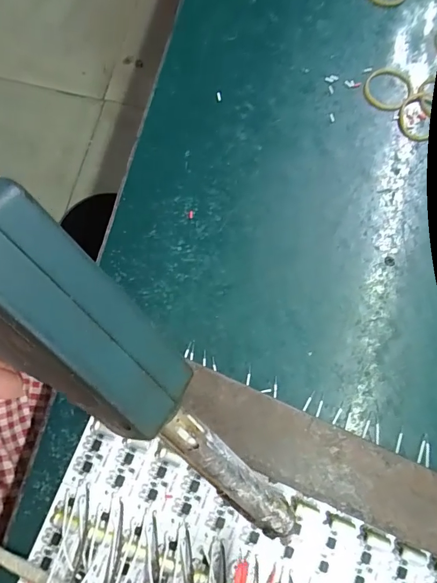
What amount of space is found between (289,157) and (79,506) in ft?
0.72

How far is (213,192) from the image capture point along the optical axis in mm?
250

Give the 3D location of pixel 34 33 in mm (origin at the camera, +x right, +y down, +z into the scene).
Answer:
(-511, -716, 1186)

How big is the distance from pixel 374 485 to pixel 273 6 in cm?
28.3

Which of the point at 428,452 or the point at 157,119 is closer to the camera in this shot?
the point at 428,452

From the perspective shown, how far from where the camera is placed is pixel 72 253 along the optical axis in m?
0.11

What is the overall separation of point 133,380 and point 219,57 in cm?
22.1

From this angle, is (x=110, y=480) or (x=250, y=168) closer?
(x=110, y=480)

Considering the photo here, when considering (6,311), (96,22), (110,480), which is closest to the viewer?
(6,311)

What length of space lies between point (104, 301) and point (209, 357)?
122mm

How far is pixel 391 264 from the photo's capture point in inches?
9.41

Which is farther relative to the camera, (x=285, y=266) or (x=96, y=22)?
(x=96, y=22)

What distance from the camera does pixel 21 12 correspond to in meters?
1.17

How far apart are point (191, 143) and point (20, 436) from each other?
0.25m

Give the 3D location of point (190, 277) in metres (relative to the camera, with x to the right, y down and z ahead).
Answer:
(-0.016, -0.008, 0.240)

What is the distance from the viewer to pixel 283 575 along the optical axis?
20.6 centimetres

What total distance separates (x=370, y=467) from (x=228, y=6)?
0.28 meters

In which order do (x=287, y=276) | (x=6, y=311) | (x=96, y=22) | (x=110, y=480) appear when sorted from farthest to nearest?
1. (x=96, y=22)
2. (x=287, y=276)
3. (x=110, y=480)
4. (x=6, y=311)

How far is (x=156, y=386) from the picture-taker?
125 mm

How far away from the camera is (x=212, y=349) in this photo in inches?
9.09

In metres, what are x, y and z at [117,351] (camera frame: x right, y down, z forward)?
(-0.027, 0.016, 0.117)

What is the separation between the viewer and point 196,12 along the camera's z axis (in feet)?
0.90

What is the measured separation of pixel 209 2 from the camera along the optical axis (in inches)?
10.75
